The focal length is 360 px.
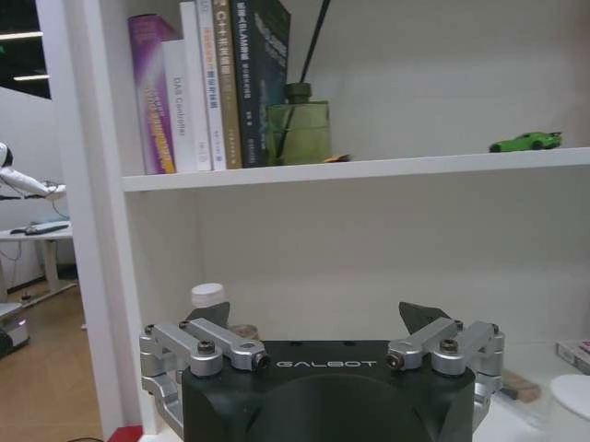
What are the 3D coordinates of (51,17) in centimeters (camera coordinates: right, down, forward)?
(-43.9, -37.3, 64.3)

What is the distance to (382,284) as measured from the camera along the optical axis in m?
0.666

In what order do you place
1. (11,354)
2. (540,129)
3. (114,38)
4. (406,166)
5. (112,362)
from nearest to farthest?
(406,166) < (114,38) < (540,129) < (112,362) < (11,354)

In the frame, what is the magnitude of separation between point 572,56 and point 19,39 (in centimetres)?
637.7

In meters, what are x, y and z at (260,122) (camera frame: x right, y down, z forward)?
(-0.047, -0.135, 0.473)

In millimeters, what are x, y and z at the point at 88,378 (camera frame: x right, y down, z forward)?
(-1162, 853, 2004)

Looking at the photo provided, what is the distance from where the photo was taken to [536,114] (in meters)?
0.599

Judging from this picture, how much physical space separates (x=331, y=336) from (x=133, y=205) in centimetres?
42.9

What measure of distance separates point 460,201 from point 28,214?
4.374m

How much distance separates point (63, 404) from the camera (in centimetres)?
179.6

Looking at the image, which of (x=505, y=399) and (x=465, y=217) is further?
(x=465, y=217)

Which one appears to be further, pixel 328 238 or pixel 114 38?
pixel 328 238

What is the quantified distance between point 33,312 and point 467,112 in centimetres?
371.5

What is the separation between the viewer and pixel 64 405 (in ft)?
5.862

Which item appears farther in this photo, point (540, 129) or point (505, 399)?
point (540, 129)

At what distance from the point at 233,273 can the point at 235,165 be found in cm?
27.9

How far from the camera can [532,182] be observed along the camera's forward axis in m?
0.616

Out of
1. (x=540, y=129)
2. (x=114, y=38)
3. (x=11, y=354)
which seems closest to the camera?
(x=114, y=38)

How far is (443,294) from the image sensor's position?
65.9 cm

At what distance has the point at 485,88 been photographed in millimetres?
600

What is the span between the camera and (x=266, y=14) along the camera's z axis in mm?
512

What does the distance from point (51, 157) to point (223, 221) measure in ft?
14.782

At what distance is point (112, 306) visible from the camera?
0.728 meters
